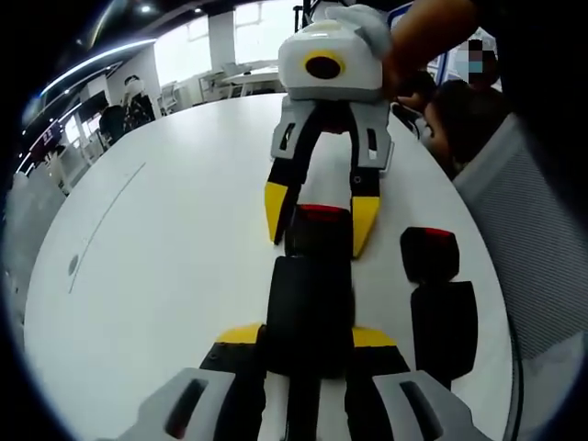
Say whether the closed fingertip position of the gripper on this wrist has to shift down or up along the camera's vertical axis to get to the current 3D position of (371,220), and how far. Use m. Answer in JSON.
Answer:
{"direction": "up", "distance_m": 0.069}

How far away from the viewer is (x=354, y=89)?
11.1 centimetres

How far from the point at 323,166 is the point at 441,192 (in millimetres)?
170

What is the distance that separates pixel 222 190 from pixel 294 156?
10.8 cm

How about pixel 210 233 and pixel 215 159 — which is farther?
pixel 215 159

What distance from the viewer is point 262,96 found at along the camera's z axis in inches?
20.89

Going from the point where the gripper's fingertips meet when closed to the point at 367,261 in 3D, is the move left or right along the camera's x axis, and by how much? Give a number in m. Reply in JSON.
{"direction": "right", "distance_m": 0.050}

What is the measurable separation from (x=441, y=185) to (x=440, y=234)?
5.74 inches

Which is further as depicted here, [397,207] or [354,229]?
[397,207]

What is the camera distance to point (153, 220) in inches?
7.30

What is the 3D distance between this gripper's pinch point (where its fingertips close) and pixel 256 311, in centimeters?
4.1

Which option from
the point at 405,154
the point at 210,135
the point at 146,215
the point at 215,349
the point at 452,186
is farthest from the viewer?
the point at 210,135

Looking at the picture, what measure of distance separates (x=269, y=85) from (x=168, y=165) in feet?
7.620

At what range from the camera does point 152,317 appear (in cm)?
11.9

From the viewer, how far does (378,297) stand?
13.7 centimetres

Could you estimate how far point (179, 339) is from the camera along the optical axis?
11.2 centimetres

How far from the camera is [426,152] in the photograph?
0.289m

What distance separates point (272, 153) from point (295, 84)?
0.207 feet

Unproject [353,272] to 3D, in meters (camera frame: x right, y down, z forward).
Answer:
(0.040, 0.030, 0.150)

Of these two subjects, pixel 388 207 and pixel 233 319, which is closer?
pixel 233 319

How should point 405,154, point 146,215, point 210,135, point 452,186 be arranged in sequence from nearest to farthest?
point 146,215 < point 452,186 < point 405,154 < point 210,135

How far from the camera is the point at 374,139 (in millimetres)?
134

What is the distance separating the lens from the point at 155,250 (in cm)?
16.0

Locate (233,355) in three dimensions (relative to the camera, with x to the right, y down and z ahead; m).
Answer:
(-0.032, 0.054, 0.072)

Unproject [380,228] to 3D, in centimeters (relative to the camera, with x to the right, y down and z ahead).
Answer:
(7.5, -0.7, 17.8)

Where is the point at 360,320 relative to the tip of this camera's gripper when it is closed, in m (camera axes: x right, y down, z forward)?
(0.037, 0.003, 0.011)

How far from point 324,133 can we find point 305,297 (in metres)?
0.291
